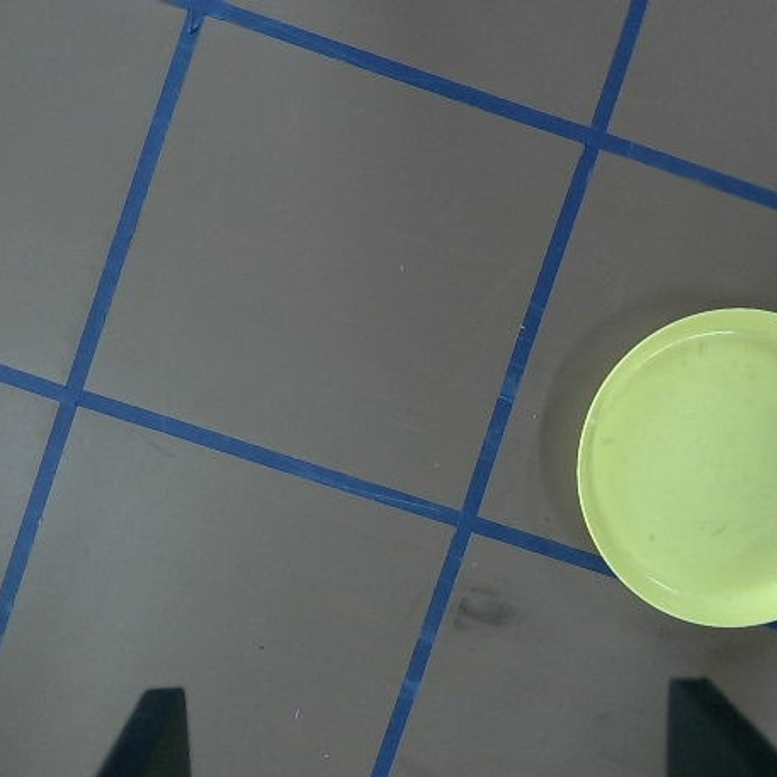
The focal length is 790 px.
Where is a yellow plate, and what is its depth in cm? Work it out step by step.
Location: (735, 458)
Endpoints: (734, 310), (734, 624)
Size in pixels = 624 - 310 = 314 px
Actual size ≈ 18.4 cm
Depth = focal length * actual size / size in pixels = 790 * 18.4 / 314 = 46.3 cm
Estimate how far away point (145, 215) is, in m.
0.45
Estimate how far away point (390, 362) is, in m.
0.46
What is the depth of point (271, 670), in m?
0.47
